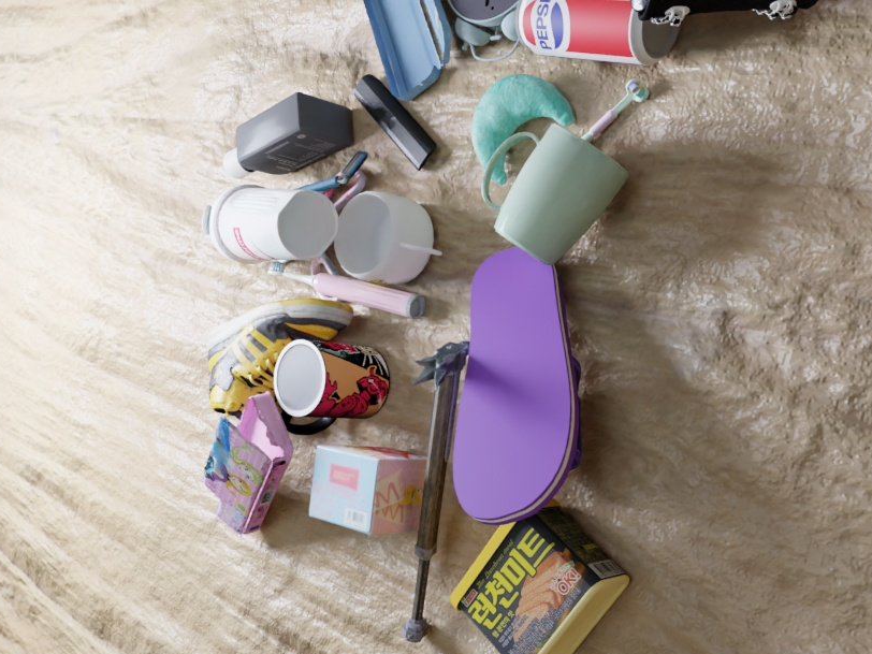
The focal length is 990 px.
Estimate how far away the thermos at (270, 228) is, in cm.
111.7
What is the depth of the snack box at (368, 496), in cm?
102.4
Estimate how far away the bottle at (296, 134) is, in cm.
117.0
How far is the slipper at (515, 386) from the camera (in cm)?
90.6
